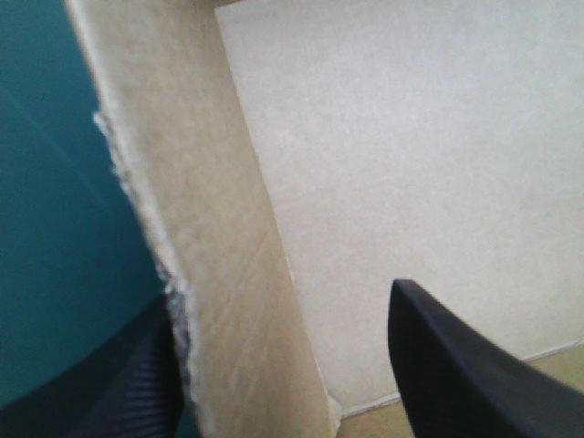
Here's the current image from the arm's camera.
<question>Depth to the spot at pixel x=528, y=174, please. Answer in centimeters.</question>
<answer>around 18.9 cm</answer>
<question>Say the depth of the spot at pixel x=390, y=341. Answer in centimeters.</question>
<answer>around 11.7 cm</answer>
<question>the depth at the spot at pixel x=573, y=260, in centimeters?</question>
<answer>around 19.5 cm</answer>
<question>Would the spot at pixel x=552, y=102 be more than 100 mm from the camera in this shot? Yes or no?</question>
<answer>yes</answer>
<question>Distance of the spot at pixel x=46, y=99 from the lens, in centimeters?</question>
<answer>around 17.3 cm</answer>
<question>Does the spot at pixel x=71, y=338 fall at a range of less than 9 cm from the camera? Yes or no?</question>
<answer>no</answer>
